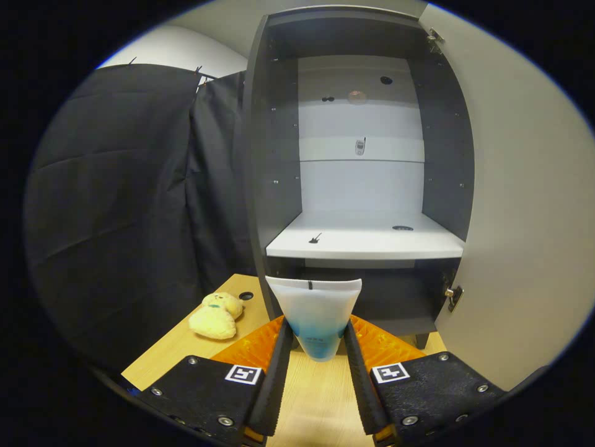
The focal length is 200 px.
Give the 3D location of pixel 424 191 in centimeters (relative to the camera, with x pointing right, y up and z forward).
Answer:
(10.0, 3.0, 13.6)

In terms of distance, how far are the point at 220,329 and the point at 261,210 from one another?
117 millimetres

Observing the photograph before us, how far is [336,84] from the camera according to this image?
13.6 cm

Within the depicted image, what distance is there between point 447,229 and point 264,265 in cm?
10.8

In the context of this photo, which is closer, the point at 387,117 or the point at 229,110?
the point at 387,117

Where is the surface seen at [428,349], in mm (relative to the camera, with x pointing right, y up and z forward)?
(95, -109, 99)

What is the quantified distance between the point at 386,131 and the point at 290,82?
9.2 centimetres

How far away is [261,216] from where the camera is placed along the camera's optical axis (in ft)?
0.312

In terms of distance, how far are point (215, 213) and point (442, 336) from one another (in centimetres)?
29.7

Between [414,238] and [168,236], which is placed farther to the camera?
[168,236]

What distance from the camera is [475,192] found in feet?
0.218

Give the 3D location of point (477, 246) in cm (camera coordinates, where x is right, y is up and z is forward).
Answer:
(7.8, -1.1, 6.3)

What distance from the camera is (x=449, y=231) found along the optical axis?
9.7 centimetres

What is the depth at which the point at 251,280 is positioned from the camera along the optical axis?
0.771 feet

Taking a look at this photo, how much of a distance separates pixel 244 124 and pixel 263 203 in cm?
4.5

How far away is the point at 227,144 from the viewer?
0.278 m

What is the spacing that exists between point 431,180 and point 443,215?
0.036 metres

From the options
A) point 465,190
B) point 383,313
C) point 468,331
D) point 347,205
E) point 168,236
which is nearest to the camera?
point 468,331

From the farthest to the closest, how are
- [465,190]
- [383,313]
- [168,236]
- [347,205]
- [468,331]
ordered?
[168,236] → [347,205] → [383,313] → [465,190] → [468,331]

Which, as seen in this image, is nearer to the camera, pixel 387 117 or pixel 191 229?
pixel 387 117

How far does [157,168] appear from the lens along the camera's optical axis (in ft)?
0.780

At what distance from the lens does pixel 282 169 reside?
124 millimetres

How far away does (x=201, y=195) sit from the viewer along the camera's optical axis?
27.5 centimetres
